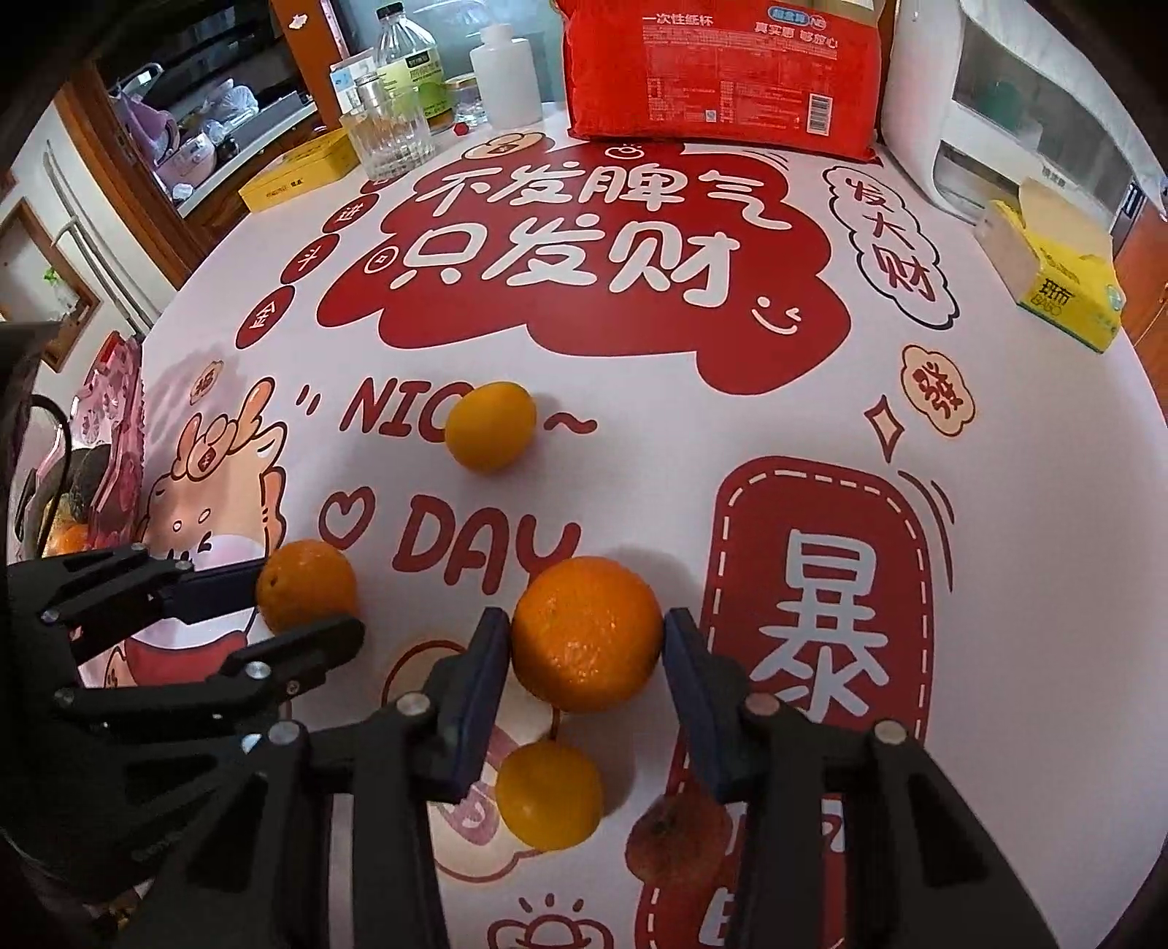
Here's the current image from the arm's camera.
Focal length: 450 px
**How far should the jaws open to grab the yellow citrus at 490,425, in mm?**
Around 36 mm.

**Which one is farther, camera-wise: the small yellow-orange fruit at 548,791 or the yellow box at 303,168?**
The yellow box.

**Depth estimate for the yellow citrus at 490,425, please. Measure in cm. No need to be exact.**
Around 15 cm.

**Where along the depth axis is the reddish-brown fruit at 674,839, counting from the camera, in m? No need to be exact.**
Around 0.09 m.

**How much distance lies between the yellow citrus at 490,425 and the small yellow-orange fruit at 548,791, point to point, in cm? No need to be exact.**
Around 12 cm.

